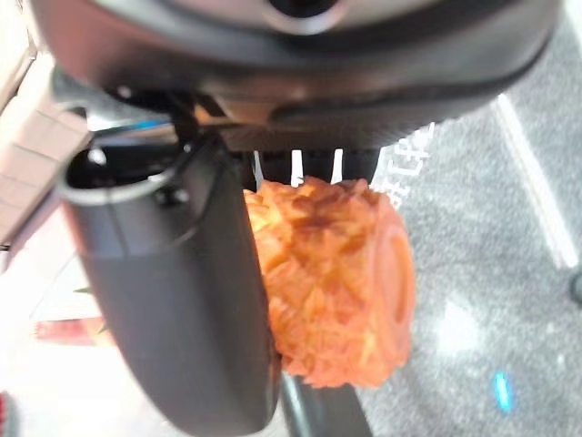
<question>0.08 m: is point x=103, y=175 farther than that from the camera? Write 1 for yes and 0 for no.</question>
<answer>0</answer>
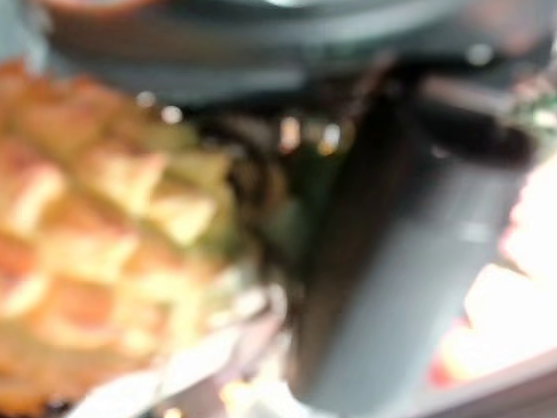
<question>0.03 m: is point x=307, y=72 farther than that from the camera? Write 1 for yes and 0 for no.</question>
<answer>1</answer>
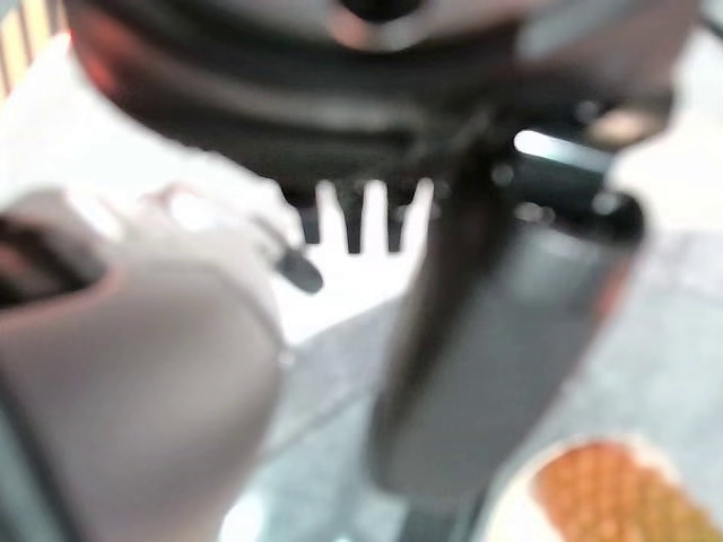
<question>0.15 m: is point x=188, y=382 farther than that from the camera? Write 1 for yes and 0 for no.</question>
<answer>0</answer>
